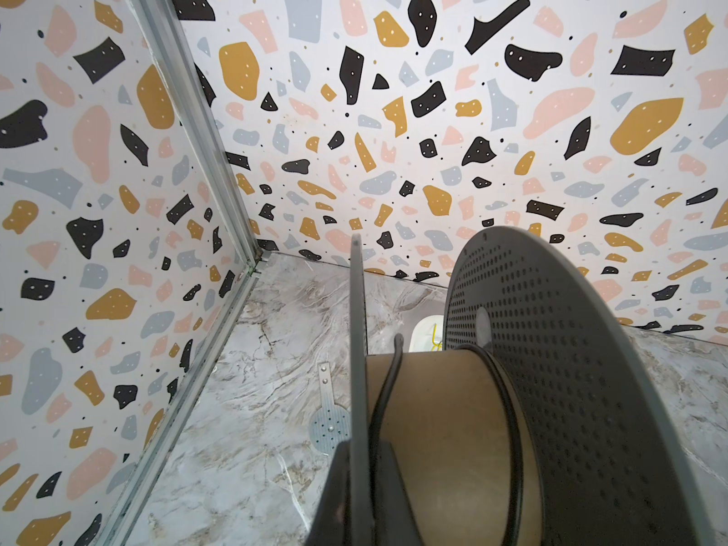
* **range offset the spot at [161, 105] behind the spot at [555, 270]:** 32.1cm
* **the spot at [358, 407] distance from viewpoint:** 7.5cm
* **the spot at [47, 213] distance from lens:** 31.3cm
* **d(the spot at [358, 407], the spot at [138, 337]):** 49.0cm
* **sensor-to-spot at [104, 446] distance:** 40.9cm
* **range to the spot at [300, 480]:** 41.9cm
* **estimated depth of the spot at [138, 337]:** 43.9cm
